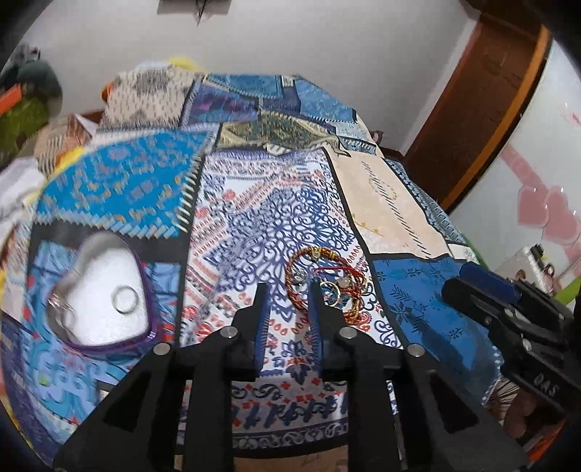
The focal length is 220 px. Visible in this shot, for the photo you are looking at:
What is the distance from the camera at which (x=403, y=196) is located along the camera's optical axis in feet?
1.074

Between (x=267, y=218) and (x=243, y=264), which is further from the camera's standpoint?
(x=267, y=218)

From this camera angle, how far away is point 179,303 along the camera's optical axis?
0.156m

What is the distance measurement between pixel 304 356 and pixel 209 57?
57.64 inches

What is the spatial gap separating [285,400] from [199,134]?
40.2 centimetres

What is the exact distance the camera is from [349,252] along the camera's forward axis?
0.187 m

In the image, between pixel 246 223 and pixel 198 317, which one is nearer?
pixel 198 317

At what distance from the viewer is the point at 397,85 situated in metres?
1.377

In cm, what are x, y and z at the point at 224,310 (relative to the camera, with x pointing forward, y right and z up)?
(13.2, -4.2, -4.9)

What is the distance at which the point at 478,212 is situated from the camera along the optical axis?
34.35 inches

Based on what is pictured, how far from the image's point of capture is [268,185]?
24.6cm

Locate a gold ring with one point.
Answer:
(331, 291)

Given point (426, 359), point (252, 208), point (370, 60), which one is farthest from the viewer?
point (370, 60)

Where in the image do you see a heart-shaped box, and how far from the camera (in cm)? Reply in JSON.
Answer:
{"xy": [105, 294], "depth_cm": 11.8}

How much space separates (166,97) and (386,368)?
59.5 cm

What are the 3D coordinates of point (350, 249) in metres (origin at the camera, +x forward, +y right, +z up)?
(0.190, 0.052, -0.013)

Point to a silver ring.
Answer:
(124, 298)

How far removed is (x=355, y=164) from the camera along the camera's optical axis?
34.4cm

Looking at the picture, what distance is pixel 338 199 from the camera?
23.6 centimetres

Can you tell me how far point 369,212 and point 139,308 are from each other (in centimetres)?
24.0
